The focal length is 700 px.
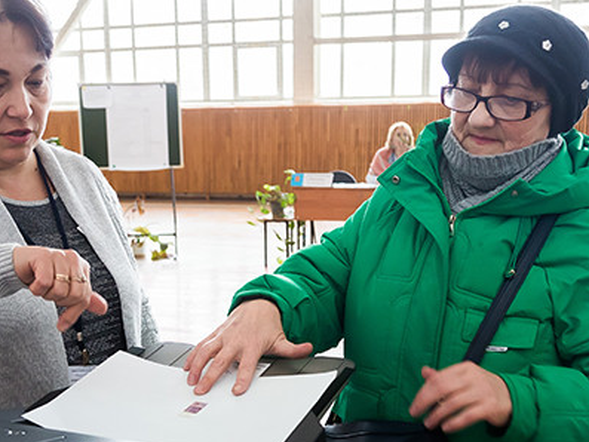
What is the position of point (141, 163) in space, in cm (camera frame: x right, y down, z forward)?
(-148, -55, 672)

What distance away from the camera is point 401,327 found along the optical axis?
0.95 metres

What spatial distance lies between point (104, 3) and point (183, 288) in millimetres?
8692

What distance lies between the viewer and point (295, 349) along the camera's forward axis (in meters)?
0.85

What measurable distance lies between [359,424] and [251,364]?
0.53 ft

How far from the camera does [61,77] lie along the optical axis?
1294 cm

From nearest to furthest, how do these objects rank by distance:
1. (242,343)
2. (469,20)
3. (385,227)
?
(242,343) → (385,227) → (469,20)

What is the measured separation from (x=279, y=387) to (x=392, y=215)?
14.9 inches

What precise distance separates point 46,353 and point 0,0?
22.0 inches

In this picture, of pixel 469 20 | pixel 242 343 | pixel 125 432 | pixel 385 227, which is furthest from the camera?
pixel 469 20

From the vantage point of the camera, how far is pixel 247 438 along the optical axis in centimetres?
64

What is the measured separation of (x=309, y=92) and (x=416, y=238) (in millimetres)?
10993

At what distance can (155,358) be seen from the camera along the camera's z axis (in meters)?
0.85

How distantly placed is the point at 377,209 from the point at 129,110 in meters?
6.04

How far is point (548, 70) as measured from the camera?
36.4 inches

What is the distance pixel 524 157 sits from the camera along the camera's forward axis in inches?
37.8

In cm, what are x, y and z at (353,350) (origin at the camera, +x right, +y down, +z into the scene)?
(9, 19, 101)

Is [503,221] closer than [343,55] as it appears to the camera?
Yes

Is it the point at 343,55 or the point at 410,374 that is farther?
the point at 343,55

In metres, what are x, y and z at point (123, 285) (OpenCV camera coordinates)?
(-0.31, 0.12, 1.24)

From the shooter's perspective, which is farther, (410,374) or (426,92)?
(426,92)

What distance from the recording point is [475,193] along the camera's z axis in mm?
1014

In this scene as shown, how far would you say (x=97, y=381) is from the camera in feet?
2.52
